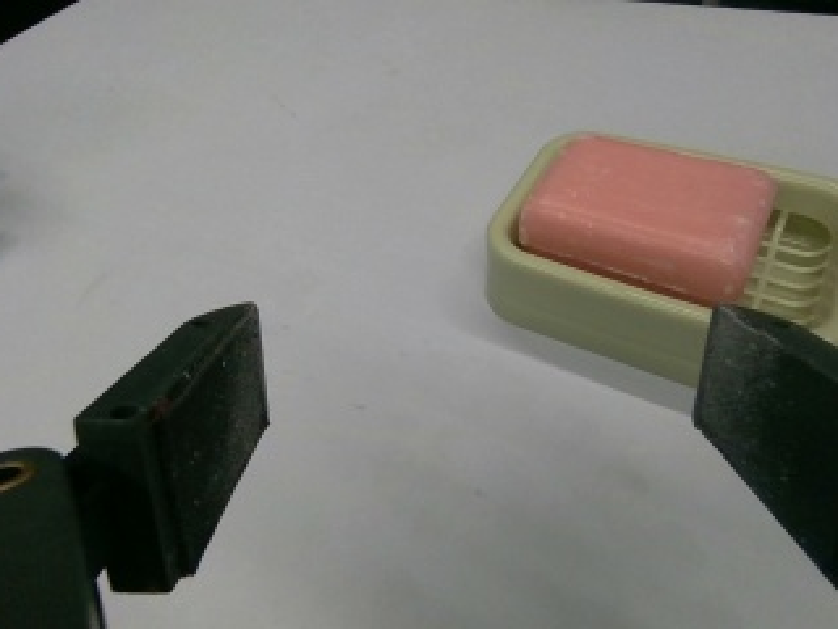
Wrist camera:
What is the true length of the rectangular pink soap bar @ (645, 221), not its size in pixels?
7.4 centimeters
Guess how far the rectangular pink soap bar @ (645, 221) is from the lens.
18.6 centimeters
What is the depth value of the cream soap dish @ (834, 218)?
20.2 centimeters
